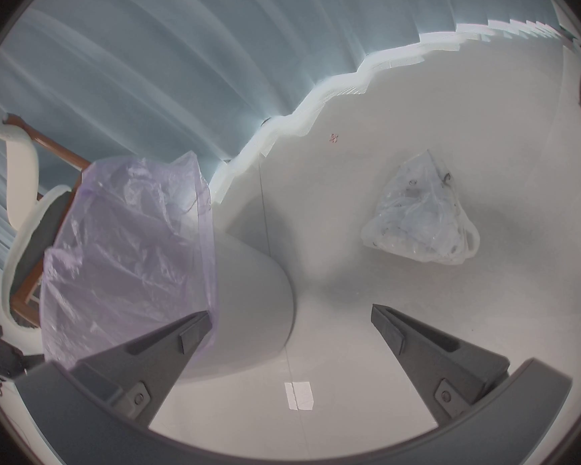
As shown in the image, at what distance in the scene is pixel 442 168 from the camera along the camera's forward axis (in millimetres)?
129

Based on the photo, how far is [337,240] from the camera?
0.774 feet

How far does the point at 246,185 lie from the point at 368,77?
472 millimetres

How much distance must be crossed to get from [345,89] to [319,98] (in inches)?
3.45

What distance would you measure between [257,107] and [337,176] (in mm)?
378

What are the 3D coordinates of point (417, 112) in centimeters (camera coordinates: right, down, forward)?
(23.0, -21.6, 22.9)

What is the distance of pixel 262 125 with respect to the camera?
0.510 metres

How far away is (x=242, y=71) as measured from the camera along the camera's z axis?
32.9cm

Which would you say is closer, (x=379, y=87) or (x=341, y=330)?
(x=341, y=330)

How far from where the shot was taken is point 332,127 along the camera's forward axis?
13.72 inches

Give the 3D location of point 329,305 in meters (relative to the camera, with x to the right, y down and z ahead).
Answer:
(0.048, 0.090, 0.205)

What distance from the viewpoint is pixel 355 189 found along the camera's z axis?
251 millimetres

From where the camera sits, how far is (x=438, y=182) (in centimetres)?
12.8

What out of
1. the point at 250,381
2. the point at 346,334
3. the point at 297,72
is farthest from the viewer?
the point at 297,72

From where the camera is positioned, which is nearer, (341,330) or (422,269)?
(422,269)

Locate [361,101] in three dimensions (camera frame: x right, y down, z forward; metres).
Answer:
(0.168, -0.311, 0.331)

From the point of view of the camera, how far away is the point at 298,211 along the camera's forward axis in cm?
30.3

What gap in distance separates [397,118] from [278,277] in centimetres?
34.4

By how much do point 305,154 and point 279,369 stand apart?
1.308 ft

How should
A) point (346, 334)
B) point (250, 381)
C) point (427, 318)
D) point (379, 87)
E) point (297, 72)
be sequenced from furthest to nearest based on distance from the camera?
1. point (297, 72)
2. point (379, 87)
3. point (250, 381)
4. point (346, 334)
5. point (427, 318)

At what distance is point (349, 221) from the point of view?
0.773 ft

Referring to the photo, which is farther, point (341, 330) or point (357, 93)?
point (357, 93)

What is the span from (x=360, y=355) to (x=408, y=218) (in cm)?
15.1
